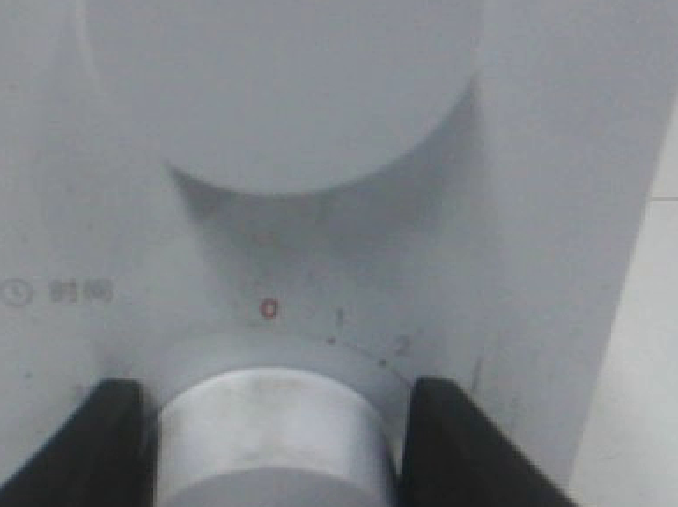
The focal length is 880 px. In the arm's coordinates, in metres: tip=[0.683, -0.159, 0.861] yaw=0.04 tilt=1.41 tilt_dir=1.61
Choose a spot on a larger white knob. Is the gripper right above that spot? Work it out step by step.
Larger white knob: at (282, 0)
Where the gripper would land: (274, 445)
Gap right in the picture ≈ -0.001 m
Gap up in the picture ≈ -0.013 m (measured parallel to the ground, though from here the point appears above the landing spot)
Picture right, in the arm's axes = (cos(yaw), sin(yaw)) = (cos(0.04), sin(0.04)) = (0.999, 0.040)
Picture up, in the arm's axes = (-sin(yaw), cos(yaw)) = (-0.040, 0.999)
Move = gap right × picture right + gap up × picture up = -0.001 × (0.999, 0.040) + (-0.013) × (-0.040, 0.999) = (0.000, -0.013) m
Goal = tip + move = (0.683, -0.159) + (0.000, -0.013) = (0.683, -0.172) m
Distance to move = √(0.000² + (-0.013)²) = 0.013 m
Lined up (within 0.02 m)? 0.013 < 0.02, so yes
